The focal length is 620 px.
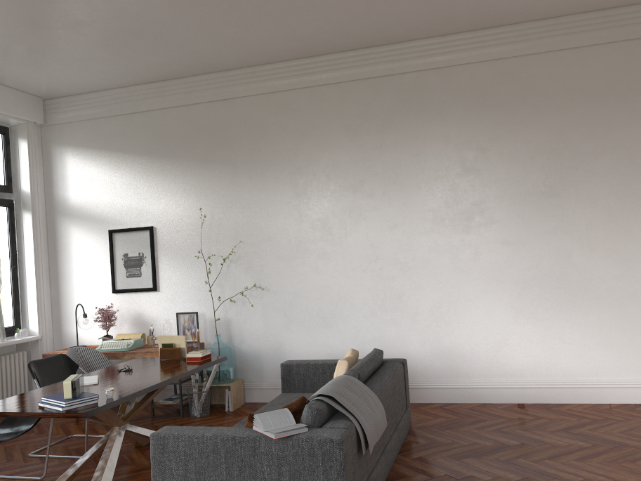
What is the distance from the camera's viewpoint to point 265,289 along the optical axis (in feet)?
24.2

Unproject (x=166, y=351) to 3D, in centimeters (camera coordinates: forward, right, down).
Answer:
(612, -153, 110)

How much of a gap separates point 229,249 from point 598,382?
431 centimetres

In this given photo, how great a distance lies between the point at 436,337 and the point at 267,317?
1.98m

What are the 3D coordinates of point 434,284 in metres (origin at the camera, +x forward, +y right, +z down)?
(6.84, 1.25, 0.49)

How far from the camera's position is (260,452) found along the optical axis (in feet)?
11.8

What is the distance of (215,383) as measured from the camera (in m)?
7.07

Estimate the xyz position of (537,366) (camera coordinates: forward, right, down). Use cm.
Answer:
(655, 227, 133)

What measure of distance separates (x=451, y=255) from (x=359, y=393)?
2.91 meters

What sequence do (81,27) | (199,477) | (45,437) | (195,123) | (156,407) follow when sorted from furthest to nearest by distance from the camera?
1. (195,123)
2. (156,407)
3. (45,437)
4. (81,27)
5. (199,477)

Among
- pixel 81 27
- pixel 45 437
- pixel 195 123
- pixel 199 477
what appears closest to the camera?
pixel 199 477

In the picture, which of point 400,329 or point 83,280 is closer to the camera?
point 400,329

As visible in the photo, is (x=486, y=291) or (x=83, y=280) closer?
(x=486, y=291)

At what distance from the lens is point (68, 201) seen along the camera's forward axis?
813 centimetres

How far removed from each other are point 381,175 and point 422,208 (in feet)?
1.92

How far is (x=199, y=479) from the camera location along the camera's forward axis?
12.2 feet

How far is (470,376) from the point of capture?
6.73 meters

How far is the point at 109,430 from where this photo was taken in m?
6.49

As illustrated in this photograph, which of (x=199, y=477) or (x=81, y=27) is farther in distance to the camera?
(x=81, y=27)

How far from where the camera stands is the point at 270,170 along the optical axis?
7.38 metres

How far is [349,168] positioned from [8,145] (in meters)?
4.48

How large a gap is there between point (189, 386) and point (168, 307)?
1.01 meters

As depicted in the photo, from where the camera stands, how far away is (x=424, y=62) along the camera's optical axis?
6.88 m
